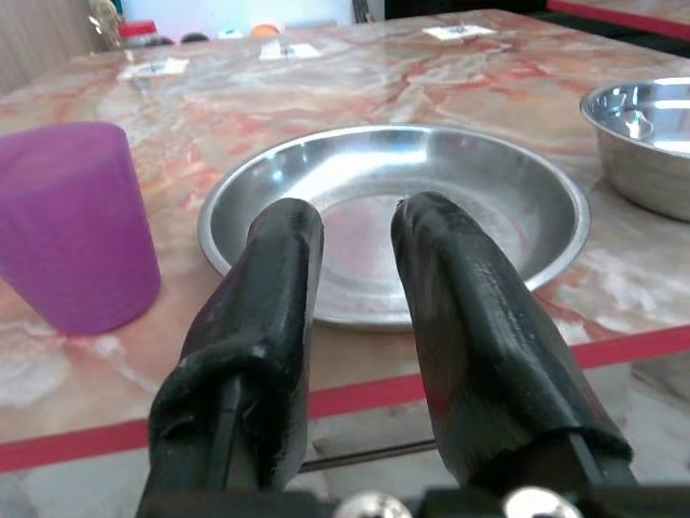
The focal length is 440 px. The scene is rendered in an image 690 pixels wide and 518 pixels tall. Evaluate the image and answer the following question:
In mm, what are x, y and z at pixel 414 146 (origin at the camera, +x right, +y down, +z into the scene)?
(47, -72, 297)

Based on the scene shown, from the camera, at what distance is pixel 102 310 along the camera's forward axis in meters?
0.212

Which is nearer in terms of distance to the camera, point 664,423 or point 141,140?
point 141,140

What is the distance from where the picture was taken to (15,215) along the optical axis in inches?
6.63

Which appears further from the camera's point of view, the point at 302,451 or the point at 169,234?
the point at 169,234

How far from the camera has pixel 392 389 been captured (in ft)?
0.612

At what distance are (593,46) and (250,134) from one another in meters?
0.506

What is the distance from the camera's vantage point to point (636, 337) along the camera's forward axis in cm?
19.5

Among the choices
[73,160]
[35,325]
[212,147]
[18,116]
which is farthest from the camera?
[18,116]

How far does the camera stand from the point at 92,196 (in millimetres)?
182

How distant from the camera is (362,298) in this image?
0.216m

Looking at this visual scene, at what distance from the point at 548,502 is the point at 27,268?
0.209m

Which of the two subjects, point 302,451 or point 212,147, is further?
point 212,147

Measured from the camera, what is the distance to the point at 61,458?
18.2 centimetres

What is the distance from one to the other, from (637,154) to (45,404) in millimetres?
326

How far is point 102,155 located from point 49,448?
0.403 feet

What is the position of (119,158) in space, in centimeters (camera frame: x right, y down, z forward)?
(-9.9, -4.2, 19.1)

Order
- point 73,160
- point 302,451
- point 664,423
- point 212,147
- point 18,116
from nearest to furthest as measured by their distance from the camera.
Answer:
point 302,451, point 73,160, point 212,147, point 18,116, point 664,423

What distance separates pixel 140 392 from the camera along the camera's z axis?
19.2 centimetres

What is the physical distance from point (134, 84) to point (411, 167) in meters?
0.519

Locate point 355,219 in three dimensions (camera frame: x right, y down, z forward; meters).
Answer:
(0.006, -0.020, 0.268)

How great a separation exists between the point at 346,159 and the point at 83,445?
8.50 inches

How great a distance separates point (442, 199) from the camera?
0.301 feet
